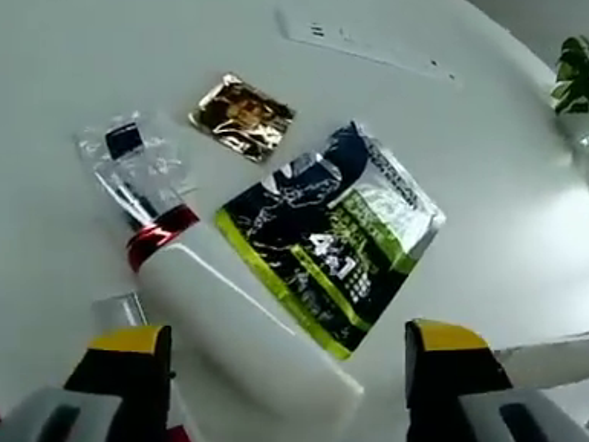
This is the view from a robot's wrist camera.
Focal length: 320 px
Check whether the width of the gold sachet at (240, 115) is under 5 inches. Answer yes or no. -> Yes.
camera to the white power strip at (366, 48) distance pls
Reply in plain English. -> Relative to the camera, the white power strip at (366, 48) sits at a depth of 35.0 centimetres.
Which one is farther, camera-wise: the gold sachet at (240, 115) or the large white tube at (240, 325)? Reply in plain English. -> Of the gold sachet at (240, 115) and the large white tube at (240, 325), the one sitting further away is the gold sachet.
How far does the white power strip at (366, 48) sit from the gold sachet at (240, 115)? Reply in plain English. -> distance from the gold sachet at (240, 115) to the white power strip at (366, 48) is roughly 20.6 centimetres
